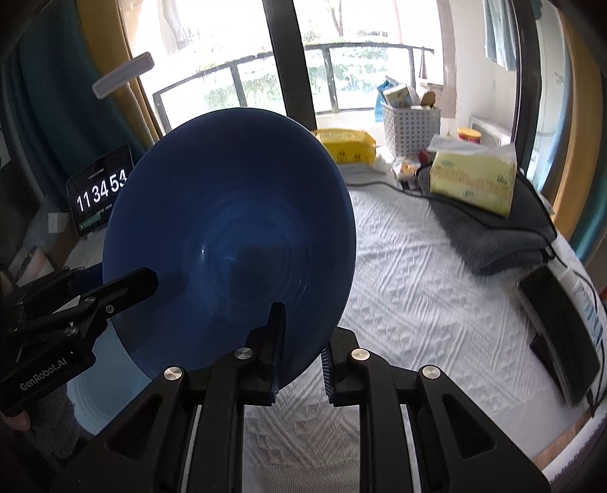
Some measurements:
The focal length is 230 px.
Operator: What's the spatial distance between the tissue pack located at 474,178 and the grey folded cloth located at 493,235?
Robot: Around 0.073 metres.
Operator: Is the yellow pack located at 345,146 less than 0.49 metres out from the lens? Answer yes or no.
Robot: Yes.
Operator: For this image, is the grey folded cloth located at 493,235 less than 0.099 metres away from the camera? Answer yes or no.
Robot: No.
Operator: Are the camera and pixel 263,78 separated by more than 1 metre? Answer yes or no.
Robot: Yes.
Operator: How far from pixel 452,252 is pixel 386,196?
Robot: Looks like 0.139 metres.
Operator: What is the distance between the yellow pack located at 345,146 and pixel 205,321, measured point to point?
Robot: Around 0.348 metres.
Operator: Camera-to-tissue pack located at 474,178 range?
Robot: Around 0.218 metres.
